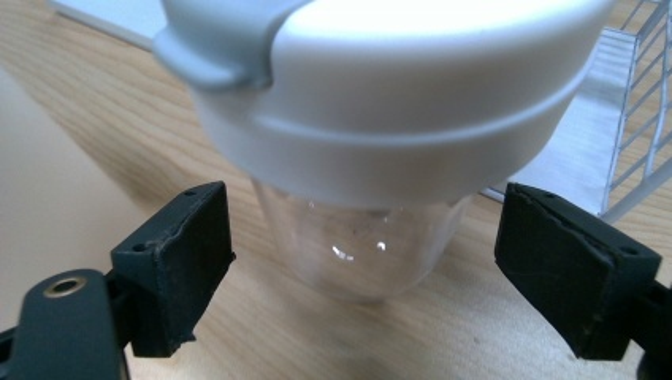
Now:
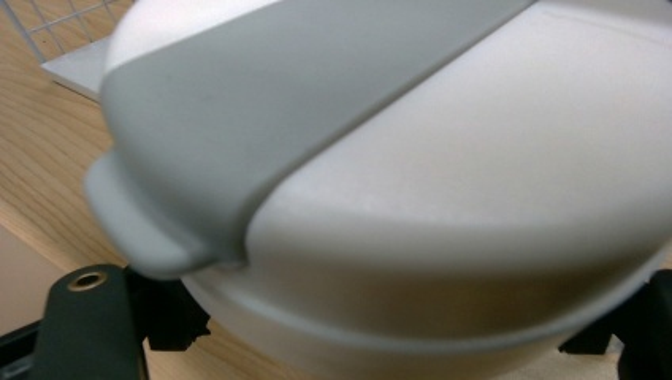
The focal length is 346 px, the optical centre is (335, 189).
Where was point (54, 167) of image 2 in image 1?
[69, 91]
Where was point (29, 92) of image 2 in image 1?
[34, 24]
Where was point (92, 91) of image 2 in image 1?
[98, 18]
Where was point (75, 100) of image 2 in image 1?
[81, 31]
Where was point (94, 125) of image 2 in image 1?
[102, 54]
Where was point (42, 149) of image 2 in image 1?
[55, 76]
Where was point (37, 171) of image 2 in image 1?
[53, 95]
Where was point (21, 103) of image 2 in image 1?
[28, 34]
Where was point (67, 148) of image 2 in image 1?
[79, 74]
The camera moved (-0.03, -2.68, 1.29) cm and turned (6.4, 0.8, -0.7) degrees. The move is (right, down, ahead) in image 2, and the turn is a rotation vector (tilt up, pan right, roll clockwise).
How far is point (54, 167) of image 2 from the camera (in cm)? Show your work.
In image 1: (69, 91)
Lens distortion: small
With the camera's turn undone = (69, 91) rotated by (-6.4, -0.8, 0.7) degrees = (69, 128)
Parallax in y = 128 − 167 = -39 px
Pixels from centre = 128 − 189 = -61 px
Depth = (focal length × move down − pixels from centre × move ahead) / parallax = (346 × (-2.68) − (-61) × 1.29) / (-39) = (-927.28 − (-78.69)) / (-39) = -848.59 / (-39) = 21.8 cm
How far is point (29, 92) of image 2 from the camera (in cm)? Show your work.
In image 1: (34, 24)
Lens distortion: small
With the camera's turn undone = (34, 24) rotated by (-6.4, -0.8, 0.7) degrees = (41, 64)
Parallax in y = 64 − 92 = -28 px
Pixels from centre = 64 − 189 = -125 px
Depth = (focal length × move down − pixels from centre × move ahead) / parallax = (346 × (-2.68) − (-125) × 1.29) / (-28) = (-927.28 − (-161.25)) / (-28) = -766.03 / (-28) = 27.4 cm
